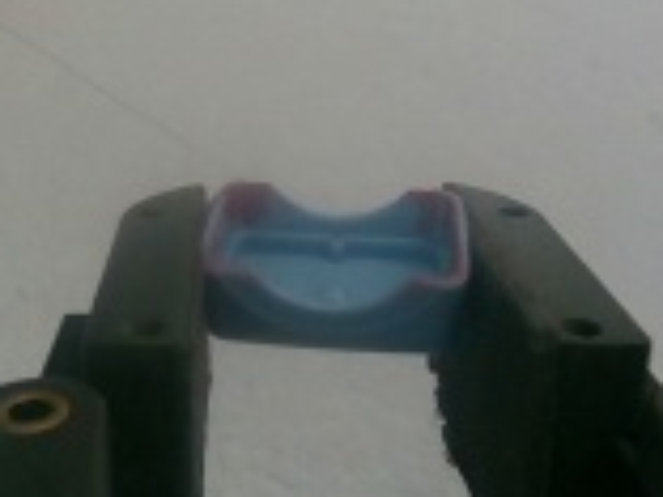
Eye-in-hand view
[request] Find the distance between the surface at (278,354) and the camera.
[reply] 168 millimetres.
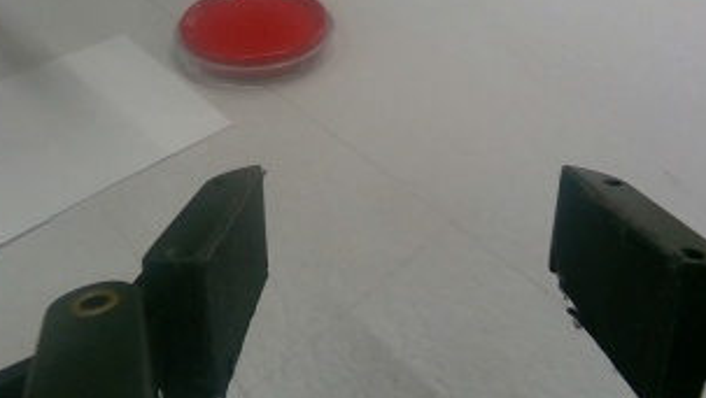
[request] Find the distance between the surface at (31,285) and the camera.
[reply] 170 millimetres.
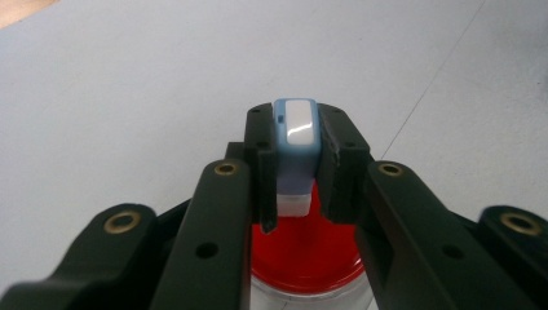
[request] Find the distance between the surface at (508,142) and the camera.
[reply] 162 millimetres.
